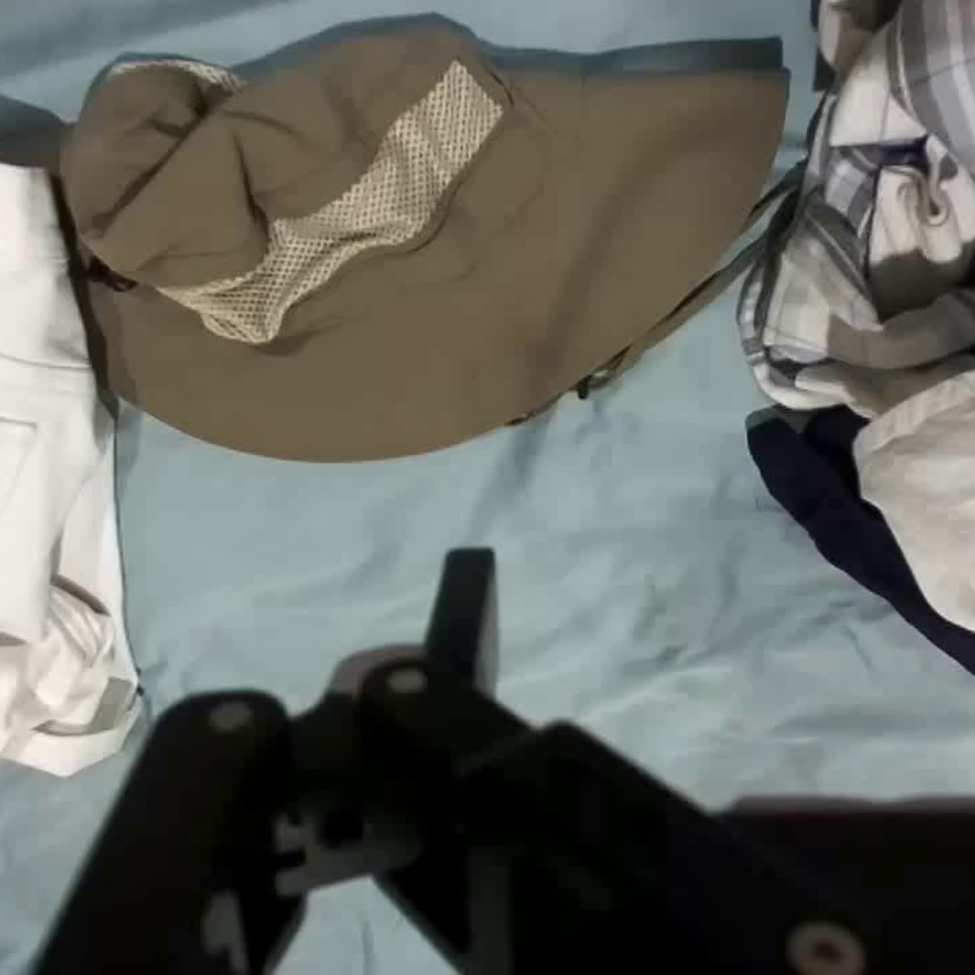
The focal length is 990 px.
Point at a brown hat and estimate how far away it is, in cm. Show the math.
Position in the image: (396, 228)
Edge pixels: (114, 277), (753, 199)
Span in pixels = √((753 - 114)² + (277 - 199)²) = 644 px
Real span ≈ 27.3 cm
Depth = focal length · real span / span in pixels = 990 · 27.3 / 644 = 42.0 cm
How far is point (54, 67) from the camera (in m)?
0.408
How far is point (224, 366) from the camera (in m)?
0.492
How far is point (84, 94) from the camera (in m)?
0.414
